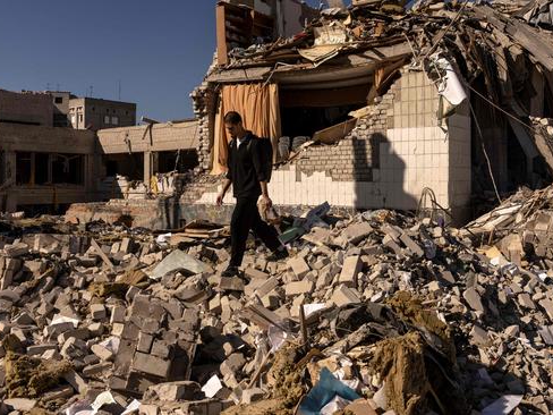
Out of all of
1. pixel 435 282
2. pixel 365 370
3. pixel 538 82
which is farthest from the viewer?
pixel 538 82

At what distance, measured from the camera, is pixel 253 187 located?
591cm

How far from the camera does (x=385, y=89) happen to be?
1031 cm

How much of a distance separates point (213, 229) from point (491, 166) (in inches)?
248

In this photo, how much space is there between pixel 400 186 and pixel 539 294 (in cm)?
402

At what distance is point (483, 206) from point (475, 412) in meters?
6.68

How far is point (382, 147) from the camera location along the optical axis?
989 centimetres

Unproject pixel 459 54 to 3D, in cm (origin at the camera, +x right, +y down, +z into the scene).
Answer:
(326, -272, 974)

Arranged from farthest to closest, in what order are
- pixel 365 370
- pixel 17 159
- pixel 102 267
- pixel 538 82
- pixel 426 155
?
pixel 17 159
pixel 538 82
pixel 426 155
pixel 102 267
pixel 365 370

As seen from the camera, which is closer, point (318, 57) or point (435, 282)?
point (435, 282)

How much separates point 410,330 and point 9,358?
3165 millimetres

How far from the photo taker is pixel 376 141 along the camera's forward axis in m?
9.93

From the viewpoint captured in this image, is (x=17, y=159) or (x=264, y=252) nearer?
(x=264, y=252)

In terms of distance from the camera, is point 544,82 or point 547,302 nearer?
point 547,302

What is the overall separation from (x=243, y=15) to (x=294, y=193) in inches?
205

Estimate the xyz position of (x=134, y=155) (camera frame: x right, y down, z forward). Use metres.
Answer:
(-6.98, -2.53, 26.97)

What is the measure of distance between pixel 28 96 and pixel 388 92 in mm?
23490

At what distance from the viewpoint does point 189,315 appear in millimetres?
4553

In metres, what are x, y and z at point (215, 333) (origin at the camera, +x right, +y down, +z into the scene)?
(-0.51, 1.07, 4.66)

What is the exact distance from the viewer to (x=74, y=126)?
114 ft

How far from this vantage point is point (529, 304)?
566 centimetres

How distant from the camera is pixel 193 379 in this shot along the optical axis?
14.0 feet

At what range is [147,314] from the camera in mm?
4450
